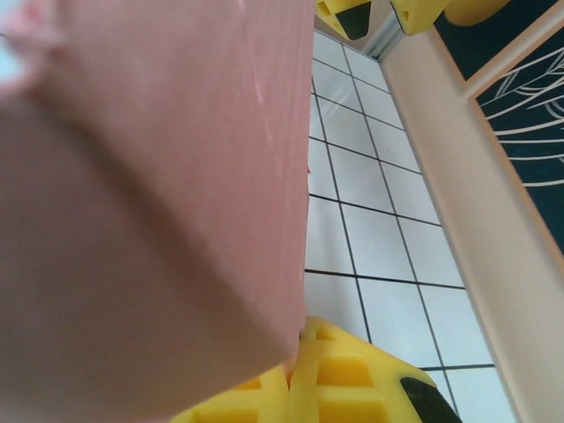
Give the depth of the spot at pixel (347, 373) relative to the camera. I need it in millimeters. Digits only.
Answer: 71
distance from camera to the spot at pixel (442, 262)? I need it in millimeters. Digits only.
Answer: 486
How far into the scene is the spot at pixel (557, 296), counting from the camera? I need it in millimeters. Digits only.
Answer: 419
